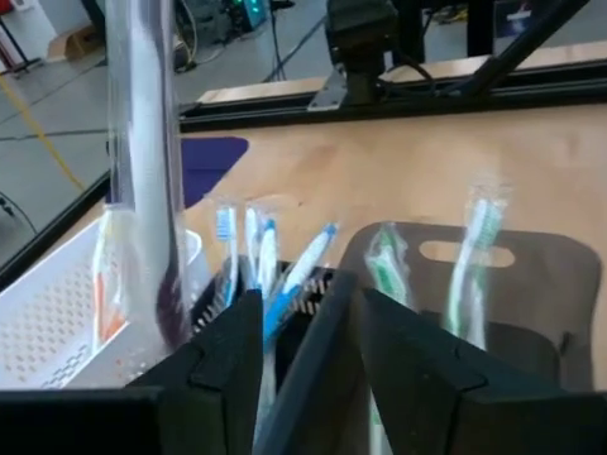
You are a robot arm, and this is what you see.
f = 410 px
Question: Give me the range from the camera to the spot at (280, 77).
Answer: about 3.240 meters

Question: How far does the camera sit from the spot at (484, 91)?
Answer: about 0.521 meters

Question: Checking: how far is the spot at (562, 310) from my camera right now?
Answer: about 0.255 meters

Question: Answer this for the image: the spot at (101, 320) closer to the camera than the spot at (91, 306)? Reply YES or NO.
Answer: YES

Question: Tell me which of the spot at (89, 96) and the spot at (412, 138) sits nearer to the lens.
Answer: the spot at (412, 138)

